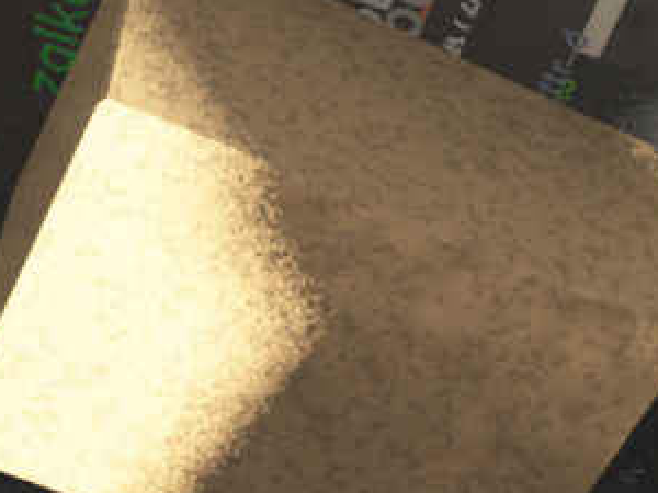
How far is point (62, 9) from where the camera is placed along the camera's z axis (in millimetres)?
309

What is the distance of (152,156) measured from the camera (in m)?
0.254

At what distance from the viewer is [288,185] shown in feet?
0.840

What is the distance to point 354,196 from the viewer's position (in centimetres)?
25.8

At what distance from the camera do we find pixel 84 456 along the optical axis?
0.281m

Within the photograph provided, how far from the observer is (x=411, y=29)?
0.300 metres
